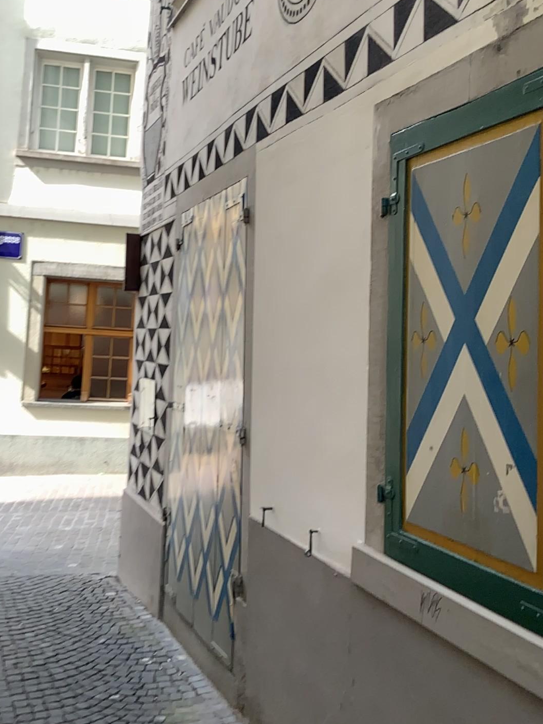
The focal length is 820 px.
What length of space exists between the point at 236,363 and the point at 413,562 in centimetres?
201

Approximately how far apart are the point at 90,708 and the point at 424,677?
6.99 feet

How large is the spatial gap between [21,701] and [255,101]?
3.30 m

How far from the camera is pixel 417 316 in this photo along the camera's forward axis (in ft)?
9.28

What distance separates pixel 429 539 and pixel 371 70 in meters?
1.76

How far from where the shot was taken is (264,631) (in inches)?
162

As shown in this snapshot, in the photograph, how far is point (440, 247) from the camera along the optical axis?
105 inches

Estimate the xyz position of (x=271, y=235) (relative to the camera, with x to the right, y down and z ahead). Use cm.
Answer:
(0, -64, 410)

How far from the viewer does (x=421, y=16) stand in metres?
2.75

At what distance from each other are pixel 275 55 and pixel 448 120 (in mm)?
1720

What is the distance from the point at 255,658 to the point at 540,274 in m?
2.73

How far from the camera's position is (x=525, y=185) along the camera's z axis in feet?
7.48

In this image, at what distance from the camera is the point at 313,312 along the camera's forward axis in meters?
3.63

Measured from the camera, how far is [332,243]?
136 inches

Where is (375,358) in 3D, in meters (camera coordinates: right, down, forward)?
(0.39, -0.01, 3.09)

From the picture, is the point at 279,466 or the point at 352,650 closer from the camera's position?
the point at 352,650

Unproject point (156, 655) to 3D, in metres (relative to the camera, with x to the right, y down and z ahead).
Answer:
(-0.67, 1.70, 4.91)

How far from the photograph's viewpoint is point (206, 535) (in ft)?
16.2

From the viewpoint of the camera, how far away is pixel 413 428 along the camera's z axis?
2839 millimetres
